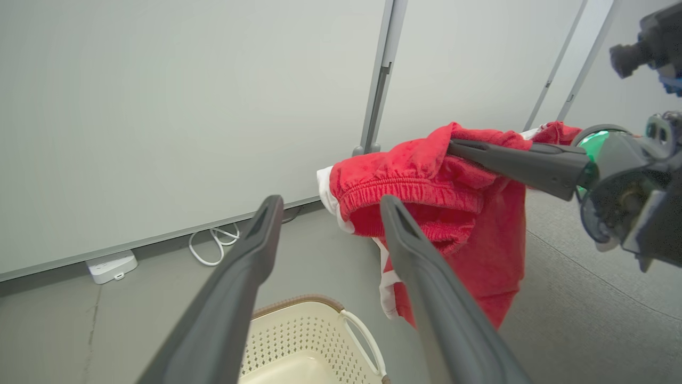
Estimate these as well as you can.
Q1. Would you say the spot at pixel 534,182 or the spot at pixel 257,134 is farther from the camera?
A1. the spot at pixel 257,134

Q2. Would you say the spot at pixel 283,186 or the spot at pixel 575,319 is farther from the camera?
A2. the spot at pixel 283,186

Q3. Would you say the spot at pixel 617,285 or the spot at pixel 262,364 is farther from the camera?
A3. the spot at pixel 262,364

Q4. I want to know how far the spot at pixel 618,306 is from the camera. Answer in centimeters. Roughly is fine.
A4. 31 centimetres

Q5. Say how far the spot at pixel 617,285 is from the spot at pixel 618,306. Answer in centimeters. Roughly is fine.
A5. 3 centimetres

